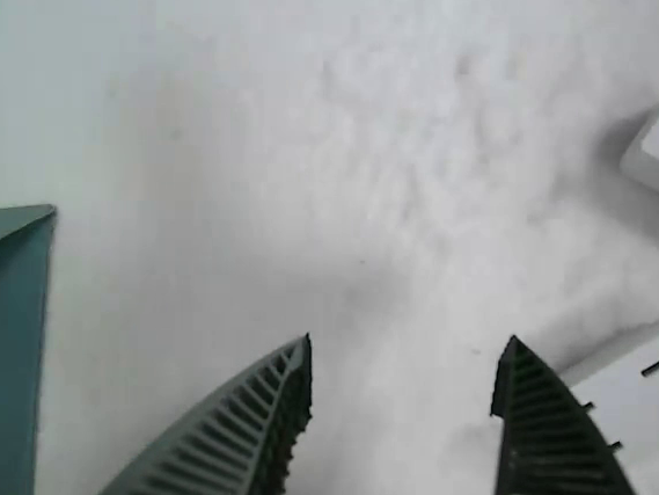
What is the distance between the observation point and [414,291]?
0.178 m

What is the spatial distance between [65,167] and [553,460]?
0.700 feet

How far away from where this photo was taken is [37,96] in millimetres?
235

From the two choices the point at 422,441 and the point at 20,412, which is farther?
the point at 20,412

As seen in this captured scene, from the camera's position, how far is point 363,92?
198 millimetres

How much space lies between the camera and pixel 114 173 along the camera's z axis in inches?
8.56

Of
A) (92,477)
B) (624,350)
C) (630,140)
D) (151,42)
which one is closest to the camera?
(624,350)

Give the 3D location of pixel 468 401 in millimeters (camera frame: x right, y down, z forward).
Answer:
(45, 50, 167)

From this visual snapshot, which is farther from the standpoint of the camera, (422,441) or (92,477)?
(92,477)

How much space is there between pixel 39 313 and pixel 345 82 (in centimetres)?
15.0

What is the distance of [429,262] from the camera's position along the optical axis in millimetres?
179

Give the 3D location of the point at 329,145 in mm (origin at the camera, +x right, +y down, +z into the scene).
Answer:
(0, -38, 197)

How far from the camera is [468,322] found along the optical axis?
0.564ft

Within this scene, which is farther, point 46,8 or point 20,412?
point 46,8

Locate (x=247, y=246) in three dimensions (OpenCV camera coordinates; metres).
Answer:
(-0.031, 0.000, 0.197)

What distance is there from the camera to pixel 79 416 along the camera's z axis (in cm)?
19.9

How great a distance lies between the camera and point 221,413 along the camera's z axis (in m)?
0.099

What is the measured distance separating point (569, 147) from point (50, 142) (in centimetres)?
20.7

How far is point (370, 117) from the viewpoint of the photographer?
0.195m

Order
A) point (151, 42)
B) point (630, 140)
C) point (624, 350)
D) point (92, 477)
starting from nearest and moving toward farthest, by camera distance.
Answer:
point (624, 350), point (630, 140), point (92, 477), point (151, 42)

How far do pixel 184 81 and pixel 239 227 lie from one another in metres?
0.068

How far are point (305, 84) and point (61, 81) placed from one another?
111mm

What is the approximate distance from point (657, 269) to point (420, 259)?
7.3 cm
